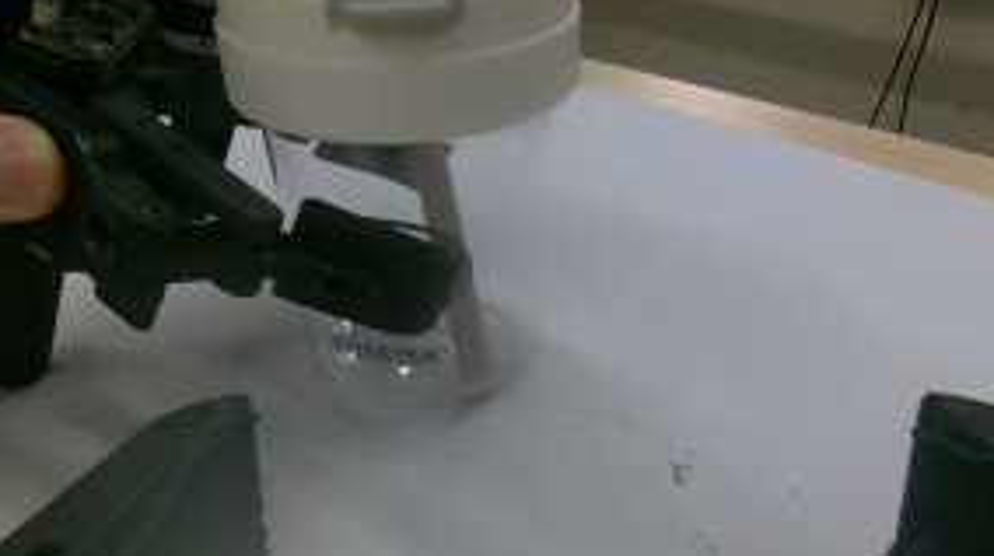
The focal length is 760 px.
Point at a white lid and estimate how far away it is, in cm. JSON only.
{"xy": [383, 54], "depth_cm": 14.3}
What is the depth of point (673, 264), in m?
0.280
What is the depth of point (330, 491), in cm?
19.6
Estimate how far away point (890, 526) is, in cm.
18.6
